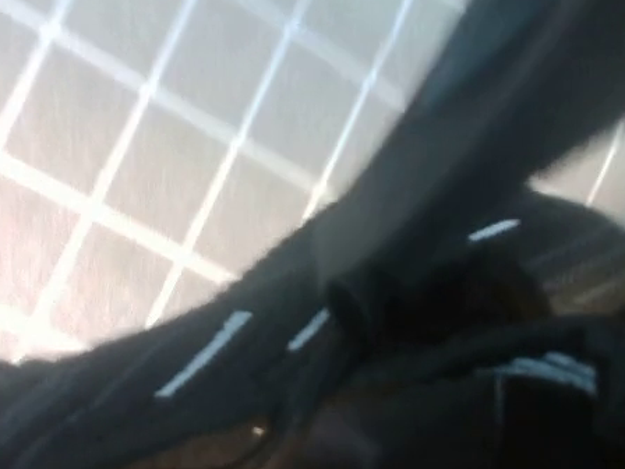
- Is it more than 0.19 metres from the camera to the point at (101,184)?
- Yes
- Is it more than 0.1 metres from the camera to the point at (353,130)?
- Yes
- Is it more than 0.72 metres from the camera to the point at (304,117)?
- No
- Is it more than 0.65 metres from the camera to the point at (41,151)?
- No
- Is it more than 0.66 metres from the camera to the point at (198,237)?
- No
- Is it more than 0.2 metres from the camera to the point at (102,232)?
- Yes
